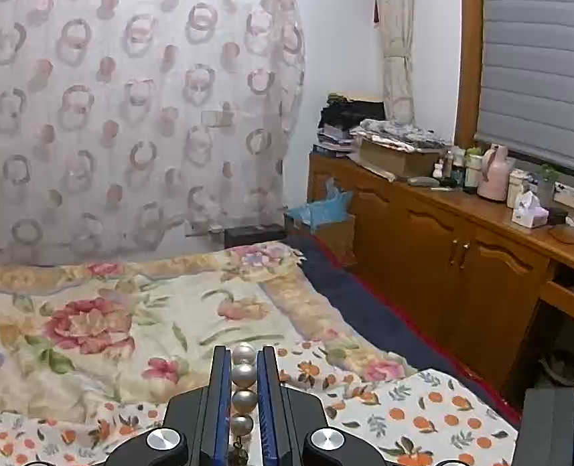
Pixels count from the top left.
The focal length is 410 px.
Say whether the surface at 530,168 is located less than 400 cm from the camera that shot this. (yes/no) yes
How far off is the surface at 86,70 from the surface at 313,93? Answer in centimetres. Looks like 124.9 cm.
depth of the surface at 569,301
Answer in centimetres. Maybe 113.2 cm.
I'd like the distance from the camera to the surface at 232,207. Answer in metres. Estimated at 2.263 m.
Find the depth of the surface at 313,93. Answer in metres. I'd estimate 2.297 m.
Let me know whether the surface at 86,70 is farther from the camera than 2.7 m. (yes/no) no
